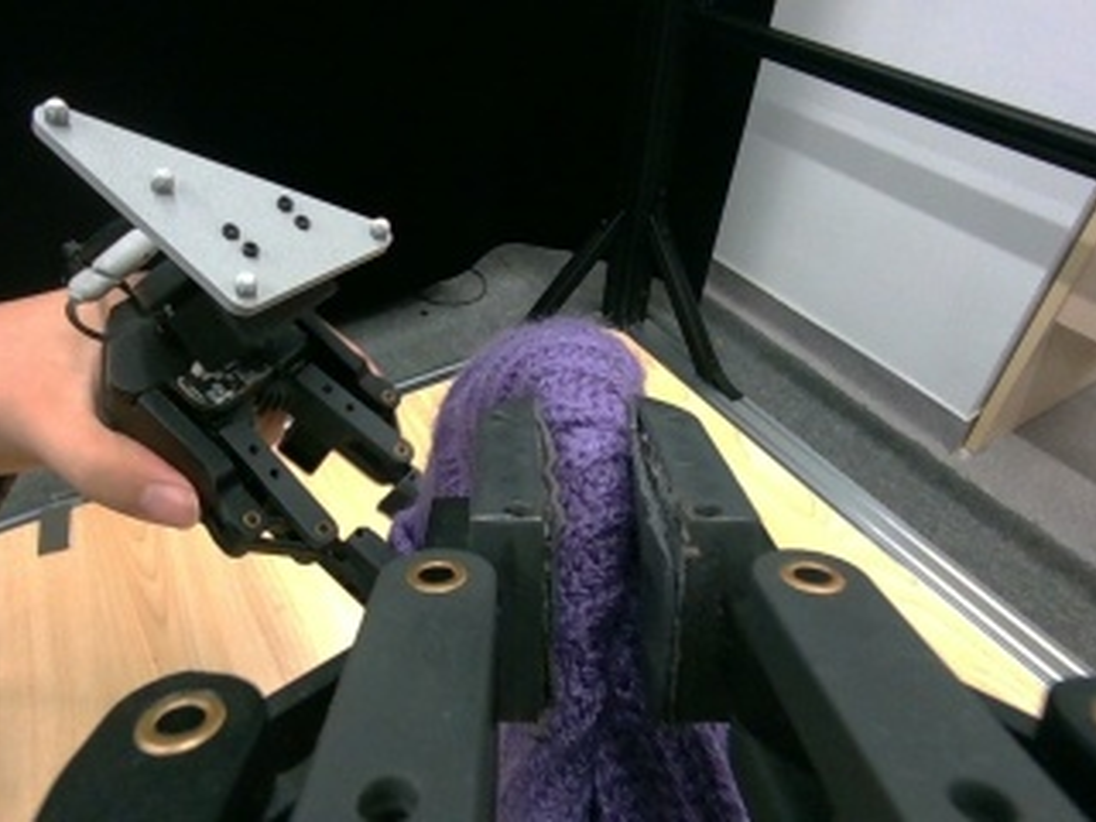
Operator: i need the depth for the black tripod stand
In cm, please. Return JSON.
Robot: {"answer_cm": 146.6}
